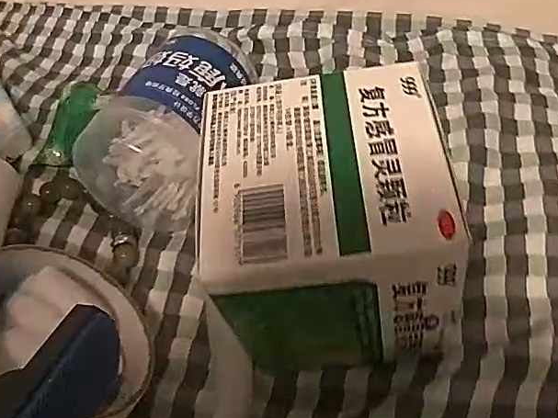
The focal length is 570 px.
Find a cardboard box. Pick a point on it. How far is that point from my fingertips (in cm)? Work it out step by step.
Where the fingertips would meet: at (361, 306), depth ≈ 12.9 cm
Cardboard box: at (335, 243), depth ≈ 15.4 cm
Forward = object depth − fingertip depth = 15.4 − 12.9 = 2.5 cm
Right of the fingertips ≈ -0.7 cm
Down from the fingertips ≈ -1.1 cm
Total distance = √(forward² + right² + down²) = √(2.5² + (-0.7)² + (-1.1)²) = 2.8 cm
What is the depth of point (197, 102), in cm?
24.8
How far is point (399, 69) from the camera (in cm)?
19.6
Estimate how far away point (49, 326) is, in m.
0.19
